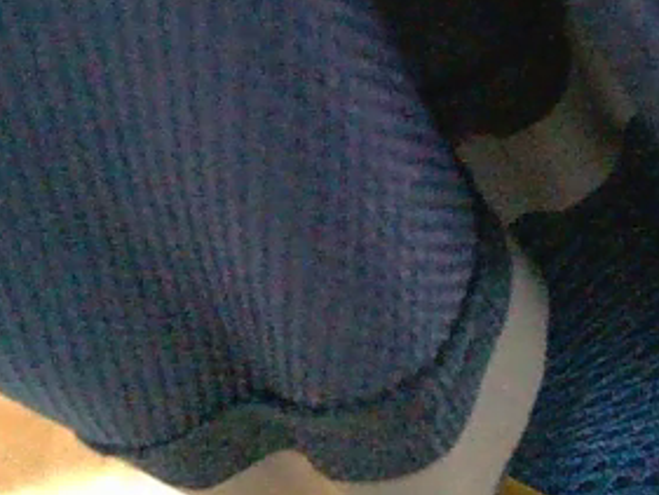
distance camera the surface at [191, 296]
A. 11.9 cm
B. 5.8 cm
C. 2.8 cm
B.
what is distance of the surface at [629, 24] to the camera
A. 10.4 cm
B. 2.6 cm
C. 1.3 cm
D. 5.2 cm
D.
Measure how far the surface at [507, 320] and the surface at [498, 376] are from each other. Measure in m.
0.004 m
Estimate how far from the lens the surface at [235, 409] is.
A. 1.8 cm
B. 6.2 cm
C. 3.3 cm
B.
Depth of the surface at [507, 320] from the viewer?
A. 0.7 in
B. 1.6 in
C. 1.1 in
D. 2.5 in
D.
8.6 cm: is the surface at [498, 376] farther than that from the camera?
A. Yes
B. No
B.
